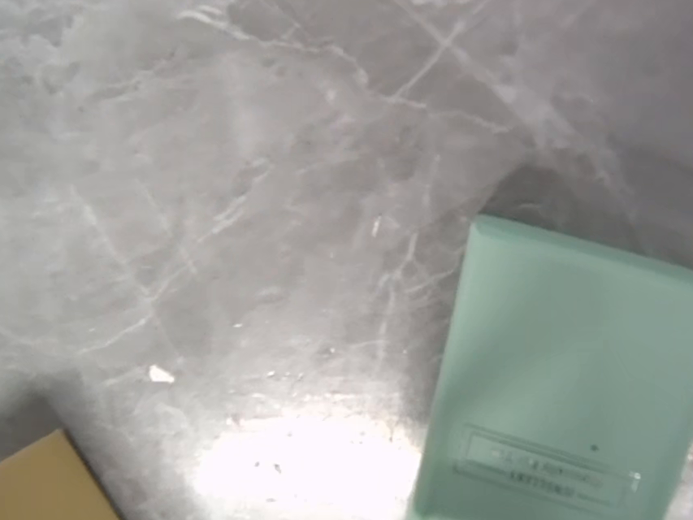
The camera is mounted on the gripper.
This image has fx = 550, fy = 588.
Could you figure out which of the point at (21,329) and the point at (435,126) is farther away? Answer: the point at (21,329)
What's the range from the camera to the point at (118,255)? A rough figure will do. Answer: 136 millimetres
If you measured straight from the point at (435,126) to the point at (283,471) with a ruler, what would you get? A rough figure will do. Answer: 82 millimetres
